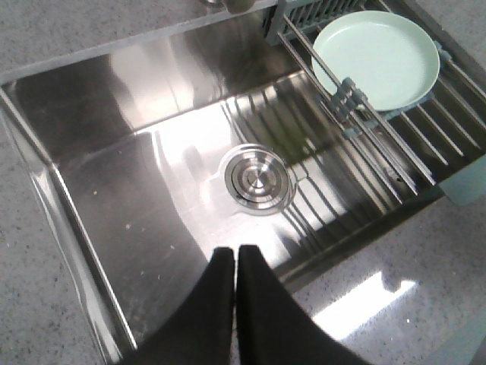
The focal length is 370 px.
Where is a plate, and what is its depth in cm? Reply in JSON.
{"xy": [378, 49], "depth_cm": 57.7}
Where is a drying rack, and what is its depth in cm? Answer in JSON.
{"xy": [296, 18], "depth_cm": 56.5}
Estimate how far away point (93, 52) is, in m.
0.435
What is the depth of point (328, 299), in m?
0.357
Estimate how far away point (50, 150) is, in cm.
53.5
